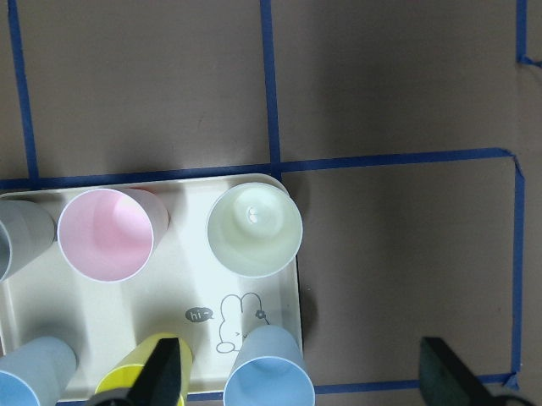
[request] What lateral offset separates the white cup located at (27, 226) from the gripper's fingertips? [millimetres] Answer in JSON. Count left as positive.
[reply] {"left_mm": 230}
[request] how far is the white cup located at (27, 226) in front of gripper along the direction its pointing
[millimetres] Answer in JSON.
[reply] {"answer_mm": 185}
